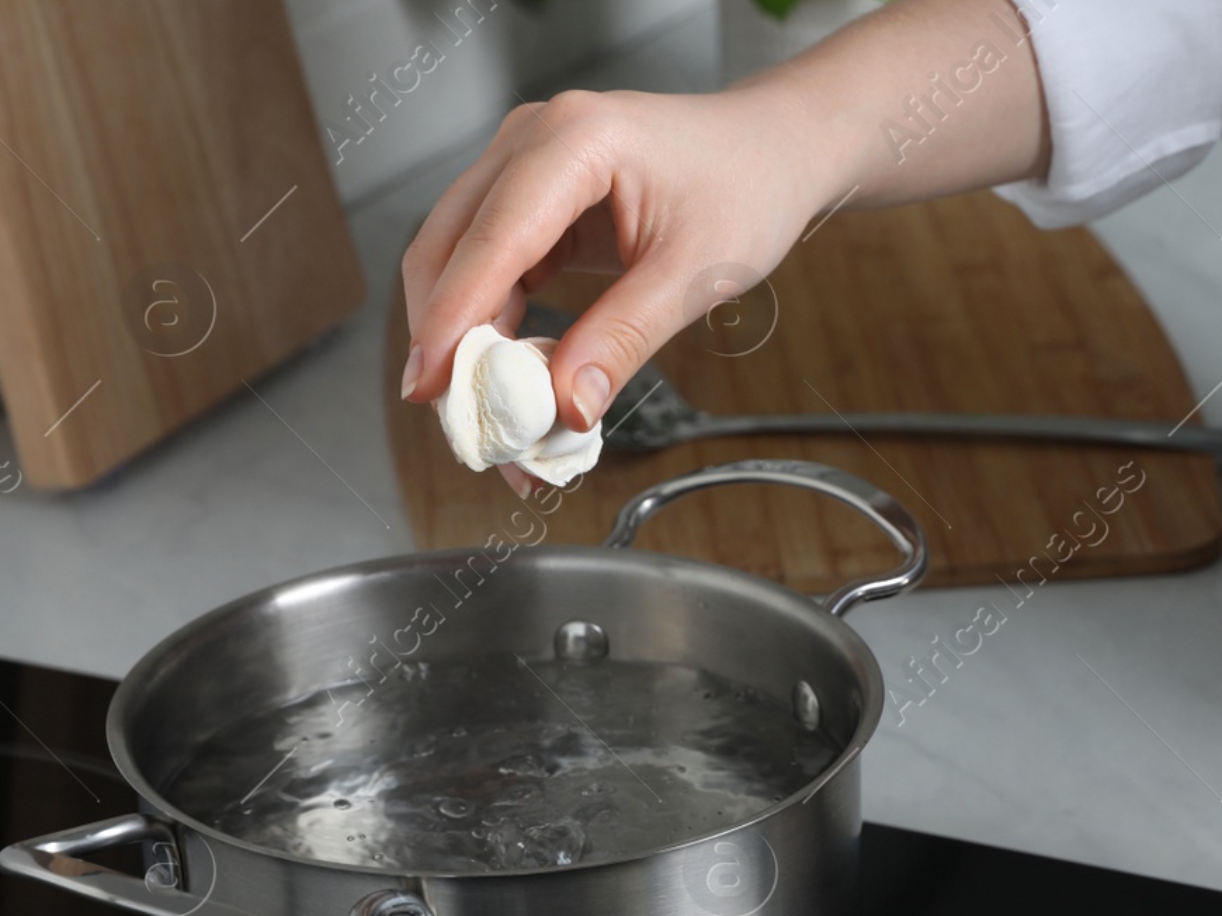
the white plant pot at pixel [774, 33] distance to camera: 141cm
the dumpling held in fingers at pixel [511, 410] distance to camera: 80cm
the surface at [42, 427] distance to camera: 110cm
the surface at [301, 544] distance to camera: 111cm
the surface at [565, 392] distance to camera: 80cm
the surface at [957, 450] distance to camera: 115cm
